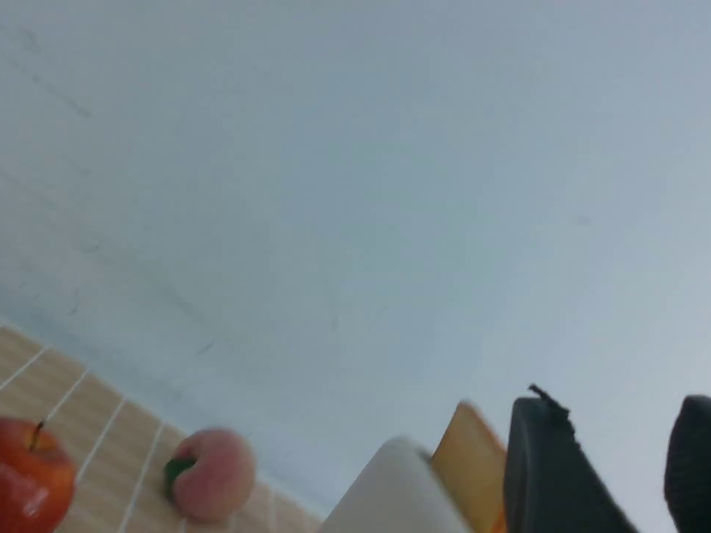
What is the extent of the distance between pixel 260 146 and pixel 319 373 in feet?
0.78

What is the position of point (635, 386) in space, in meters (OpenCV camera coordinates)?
(0.306, 0.131, 0.730)

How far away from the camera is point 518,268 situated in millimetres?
679

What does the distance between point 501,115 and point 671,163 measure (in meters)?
0.18

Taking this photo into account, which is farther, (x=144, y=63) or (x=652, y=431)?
(x=652, y=431)

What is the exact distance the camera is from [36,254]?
629mm

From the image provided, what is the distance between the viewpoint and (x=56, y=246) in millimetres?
629

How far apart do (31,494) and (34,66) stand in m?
0.39

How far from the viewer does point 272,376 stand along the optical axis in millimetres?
684

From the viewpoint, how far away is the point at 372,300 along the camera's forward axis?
0.67m

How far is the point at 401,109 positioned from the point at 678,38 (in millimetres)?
268

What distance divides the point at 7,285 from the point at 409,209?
38.7 centimetres

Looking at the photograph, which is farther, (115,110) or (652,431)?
(652,431)

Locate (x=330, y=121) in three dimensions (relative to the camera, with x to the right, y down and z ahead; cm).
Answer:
(-2.3, -13.4, 62.1)

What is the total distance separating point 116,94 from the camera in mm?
599

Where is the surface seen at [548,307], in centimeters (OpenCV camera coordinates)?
(20.0, 4.3, 69.4)

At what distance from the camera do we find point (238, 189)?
2.069 feet

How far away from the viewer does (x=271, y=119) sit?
0.62 meters

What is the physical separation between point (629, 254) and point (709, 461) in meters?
0.62

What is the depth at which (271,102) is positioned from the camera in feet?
2.01
